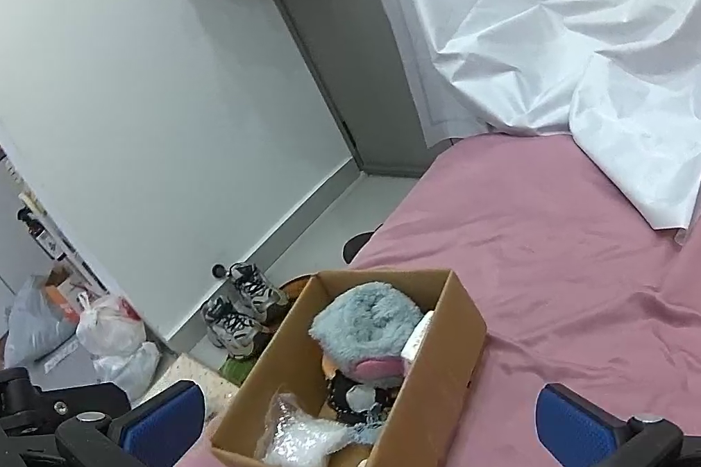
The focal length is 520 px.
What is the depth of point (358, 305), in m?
0.434
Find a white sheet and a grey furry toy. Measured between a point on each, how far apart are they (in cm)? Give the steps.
White sheet: pixel (533, 21), depth ≈ 71.5 cm
Grey furry toy: pixel (363, 331), depth ≈ 42.7 cm
Offset across the image ≈ 50.4 cm
Depth offset = 71.5 − 42.7 = 28.8 cm
Straight-line distance = √(offset across the image² + depth offset²) = √(50.4² + 28.8²) = 58.0 cm
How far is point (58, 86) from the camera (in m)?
1.119
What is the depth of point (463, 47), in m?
0.700
